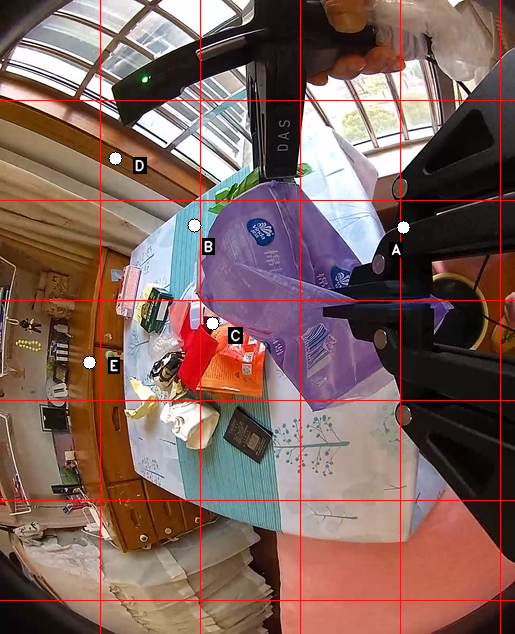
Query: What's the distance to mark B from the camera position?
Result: about 496 millimeters
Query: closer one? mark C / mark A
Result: mark A
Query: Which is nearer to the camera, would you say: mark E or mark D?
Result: mark D
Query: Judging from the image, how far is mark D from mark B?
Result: about 394 millimeters
